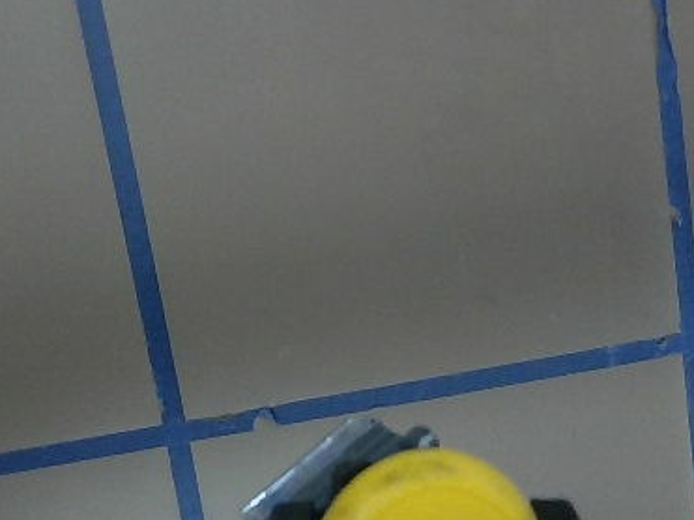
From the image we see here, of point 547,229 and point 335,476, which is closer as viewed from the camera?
point 335,476

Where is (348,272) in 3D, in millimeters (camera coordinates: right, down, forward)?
(1, 5, 385)

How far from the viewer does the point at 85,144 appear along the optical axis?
367 mm

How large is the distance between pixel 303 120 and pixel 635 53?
0.487ft

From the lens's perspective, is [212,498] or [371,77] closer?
[371,77]

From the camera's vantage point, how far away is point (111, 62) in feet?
1.19

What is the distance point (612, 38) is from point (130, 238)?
8.93 inches

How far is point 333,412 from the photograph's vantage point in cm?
39.4

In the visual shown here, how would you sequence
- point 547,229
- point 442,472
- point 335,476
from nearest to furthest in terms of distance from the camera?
point 442,472 < point 335,476 < point 547,229

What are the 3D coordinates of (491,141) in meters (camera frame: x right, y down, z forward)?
(0.063, -0.052, 0.380)

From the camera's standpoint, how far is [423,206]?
383 millimetres

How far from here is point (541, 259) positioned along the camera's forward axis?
0.39 meters

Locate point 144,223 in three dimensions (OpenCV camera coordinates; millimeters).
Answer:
(-87, -16, 374)

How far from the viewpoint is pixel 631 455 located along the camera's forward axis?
0.41 metres

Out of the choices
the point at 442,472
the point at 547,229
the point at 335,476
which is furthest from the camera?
the point at 547,229

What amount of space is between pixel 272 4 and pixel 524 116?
0.12 m

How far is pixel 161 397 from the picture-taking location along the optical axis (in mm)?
386

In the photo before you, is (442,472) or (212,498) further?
(212,498)

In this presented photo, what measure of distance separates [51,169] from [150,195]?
0.138 feet

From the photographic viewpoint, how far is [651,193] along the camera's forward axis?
1.280ft

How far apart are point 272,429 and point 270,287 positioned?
0.07 m

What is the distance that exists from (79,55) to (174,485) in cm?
19.2

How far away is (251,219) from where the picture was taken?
37.7cm
